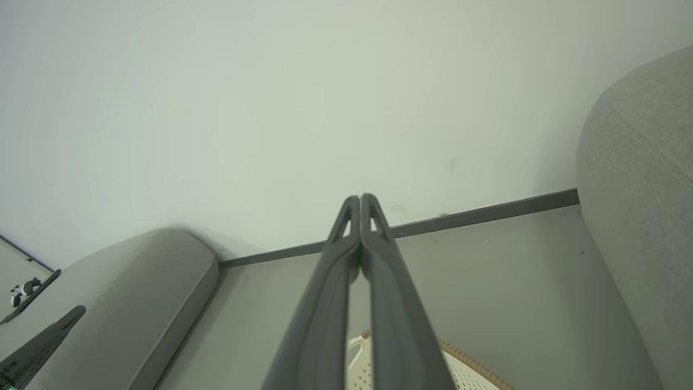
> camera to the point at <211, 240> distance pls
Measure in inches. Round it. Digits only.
43
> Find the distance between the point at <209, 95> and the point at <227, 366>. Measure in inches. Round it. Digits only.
29
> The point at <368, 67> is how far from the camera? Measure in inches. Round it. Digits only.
19
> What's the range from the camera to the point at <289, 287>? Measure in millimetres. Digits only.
880
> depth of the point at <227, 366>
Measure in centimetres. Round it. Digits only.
76
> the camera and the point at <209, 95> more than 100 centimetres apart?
No
